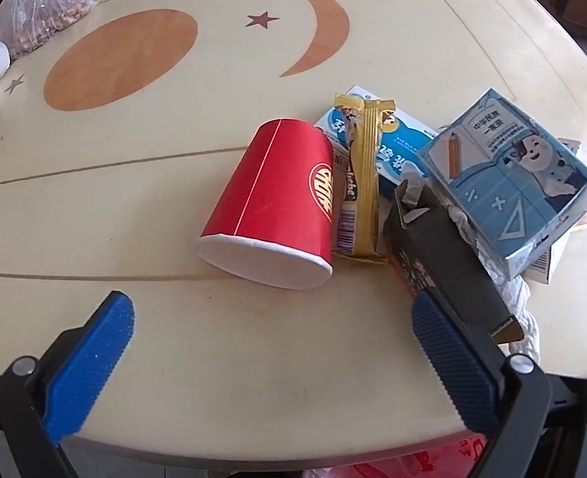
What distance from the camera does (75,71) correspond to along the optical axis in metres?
0.324

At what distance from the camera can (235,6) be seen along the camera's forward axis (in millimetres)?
351

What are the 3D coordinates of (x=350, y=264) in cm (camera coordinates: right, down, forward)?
(3.6, 1.7, 21.8)

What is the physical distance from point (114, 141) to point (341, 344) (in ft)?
0.820

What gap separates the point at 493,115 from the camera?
0.519 feet

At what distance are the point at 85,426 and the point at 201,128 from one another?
0.813 ft

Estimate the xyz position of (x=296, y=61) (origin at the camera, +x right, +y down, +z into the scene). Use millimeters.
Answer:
(4, -168, 298)

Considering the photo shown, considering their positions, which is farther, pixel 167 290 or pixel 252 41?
pixel 252 41

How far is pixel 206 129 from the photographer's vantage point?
0.882 feet

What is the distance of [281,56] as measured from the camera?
30.3 centimetres

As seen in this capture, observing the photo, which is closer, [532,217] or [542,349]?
[532,217]

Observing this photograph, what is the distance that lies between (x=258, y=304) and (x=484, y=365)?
15.5 centimetres

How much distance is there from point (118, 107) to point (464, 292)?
32.5cm

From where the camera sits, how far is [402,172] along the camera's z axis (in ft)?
0.679

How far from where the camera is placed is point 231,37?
32.1cm

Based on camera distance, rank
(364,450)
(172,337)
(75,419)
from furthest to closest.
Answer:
(172,337) → (364,450) → (75,419)

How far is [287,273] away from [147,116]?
0.204 m

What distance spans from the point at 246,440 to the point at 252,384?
1.41 inches

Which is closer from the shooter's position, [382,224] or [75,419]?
[75,419]

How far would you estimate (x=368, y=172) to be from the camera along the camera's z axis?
19.4 cm

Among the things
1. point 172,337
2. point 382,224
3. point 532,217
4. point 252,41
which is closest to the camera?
point 532,217

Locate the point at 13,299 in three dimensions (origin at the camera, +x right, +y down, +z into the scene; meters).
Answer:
(-0.228, 0.058, 0.213)

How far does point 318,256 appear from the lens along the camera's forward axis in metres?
0.168
